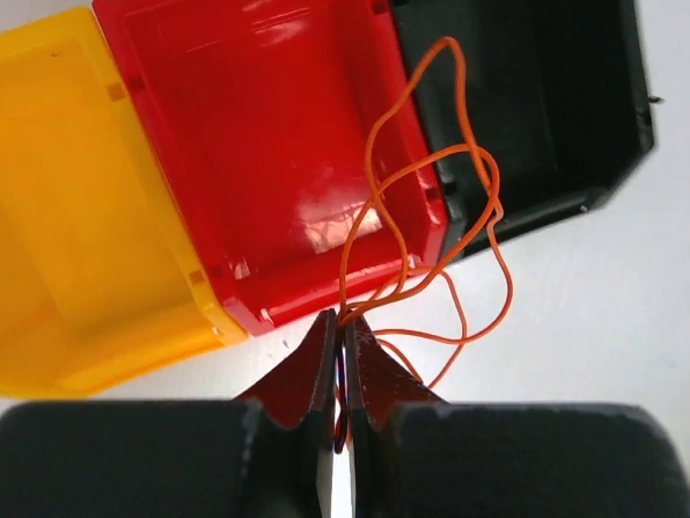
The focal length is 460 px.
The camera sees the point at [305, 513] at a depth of 6 cm.
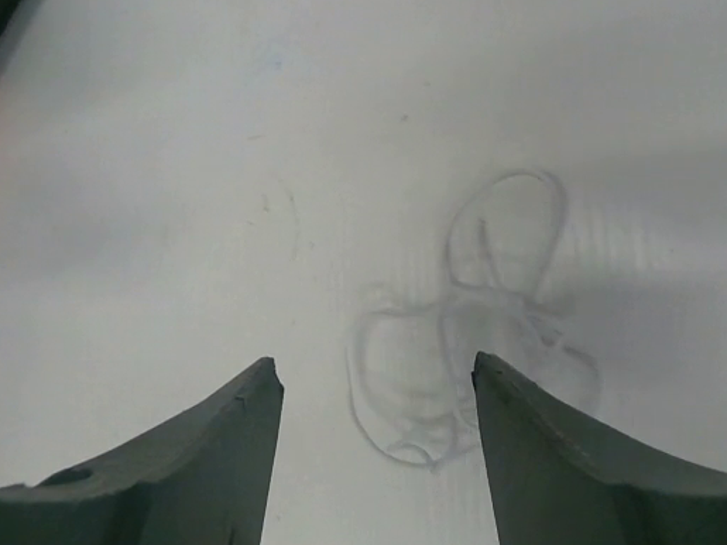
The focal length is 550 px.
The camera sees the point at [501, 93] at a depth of 22 cm.
